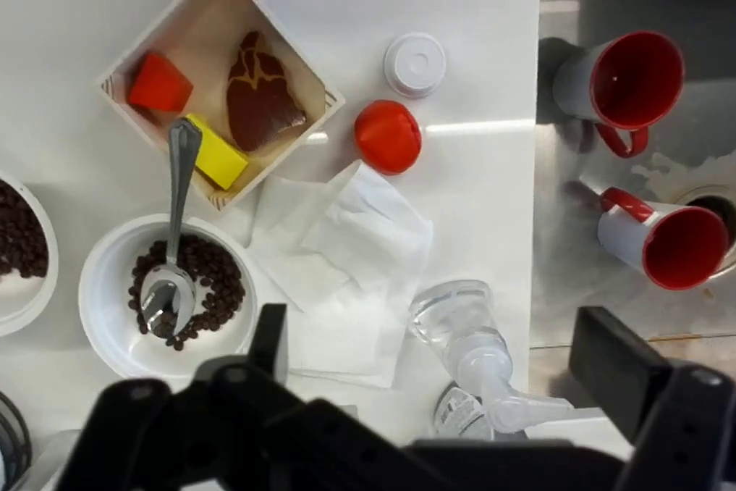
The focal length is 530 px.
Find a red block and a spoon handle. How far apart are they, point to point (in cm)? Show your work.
Red block: pixel (161, 89), depth ≈ 40.8 cm
Spoon handle: pixel (184, 135), depth ≈ 38.6 cm
Gap in the image plane ≈ 4.6 cm
Depth gap = 40.8 − 38.6 = 2.2 cm
Total distance = √(gap in the image plane² + depth gap²) = √(4.6² + 2.2²) = 5.1 cm
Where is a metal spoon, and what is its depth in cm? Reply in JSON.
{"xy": [168, 287], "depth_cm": 47.3}
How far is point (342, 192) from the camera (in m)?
0.421
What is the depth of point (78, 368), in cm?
52.3
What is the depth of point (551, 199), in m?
1.102
